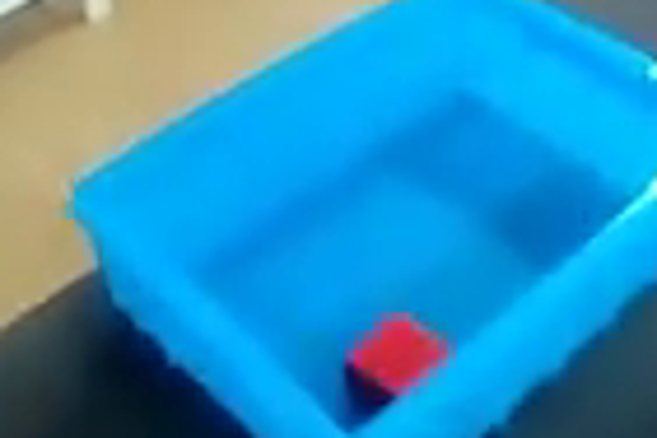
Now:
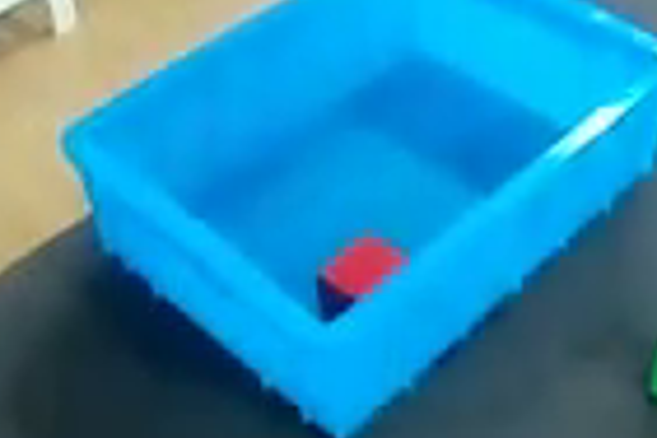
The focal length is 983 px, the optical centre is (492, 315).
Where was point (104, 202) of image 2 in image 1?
[115, 267]
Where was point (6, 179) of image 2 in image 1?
[32, 173]
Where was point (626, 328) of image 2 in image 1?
out of view
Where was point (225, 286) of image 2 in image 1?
[243, 381]
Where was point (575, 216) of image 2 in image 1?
[624, 289]
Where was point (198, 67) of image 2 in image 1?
[219, 117]
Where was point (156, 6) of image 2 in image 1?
out of view
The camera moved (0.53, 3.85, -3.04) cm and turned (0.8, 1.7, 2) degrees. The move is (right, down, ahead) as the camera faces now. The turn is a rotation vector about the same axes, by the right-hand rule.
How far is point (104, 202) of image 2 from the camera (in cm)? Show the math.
Match in image 1: (115, 267)
Lens distortion: too large to triangulate
Depth ≈ 37.8 cm
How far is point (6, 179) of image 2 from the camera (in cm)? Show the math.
Match in image 1: (32, 173)
Lens distortion: too large to triangulate
Depth ≈ 150.5 cm
